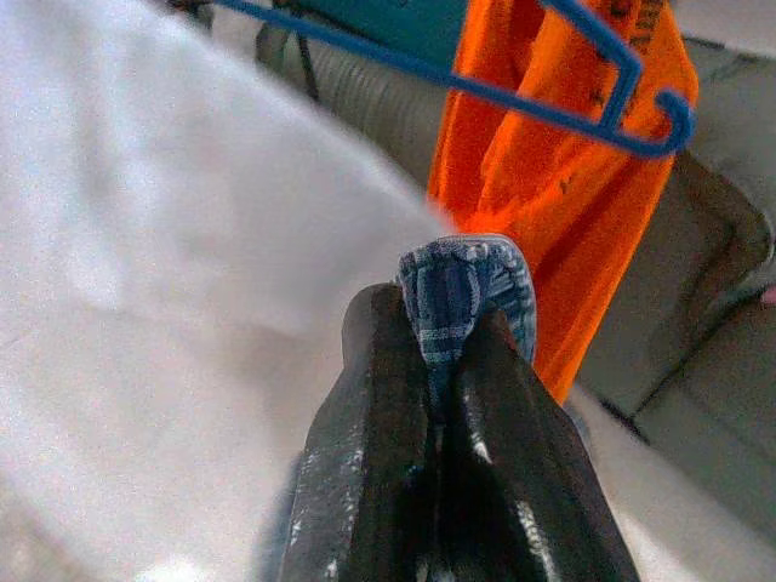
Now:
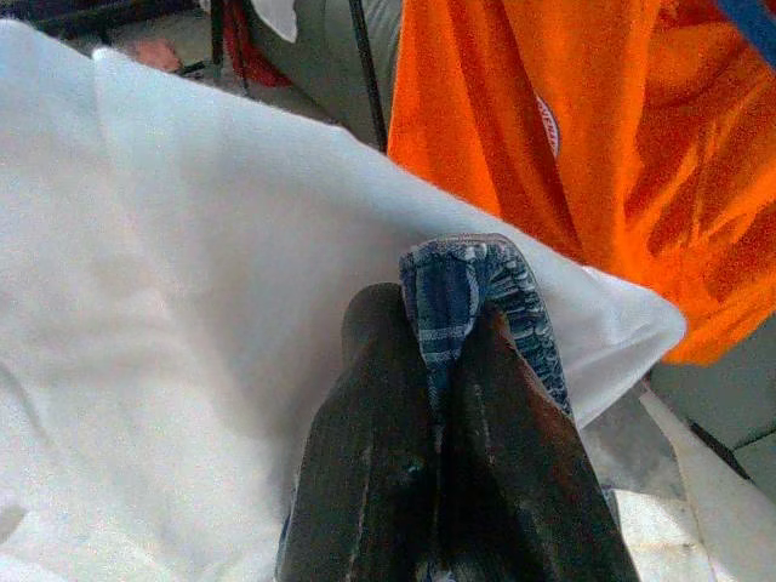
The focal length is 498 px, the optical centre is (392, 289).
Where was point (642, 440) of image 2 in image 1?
hidden
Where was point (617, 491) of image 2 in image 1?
hidden
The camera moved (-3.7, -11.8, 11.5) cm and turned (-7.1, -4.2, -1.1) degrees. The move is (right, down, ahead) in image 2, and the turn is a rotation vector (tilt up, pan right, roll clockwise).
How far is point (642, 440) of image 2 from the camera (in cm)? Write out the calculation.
In image 1: hidden, so can't triangulate
Depth by eye ≈ 80.4 cm
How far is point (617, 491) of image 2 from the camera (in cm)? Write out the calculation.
In image 1: hidden, so can't triangulate
Depth by eye ≈ 76.2 cm
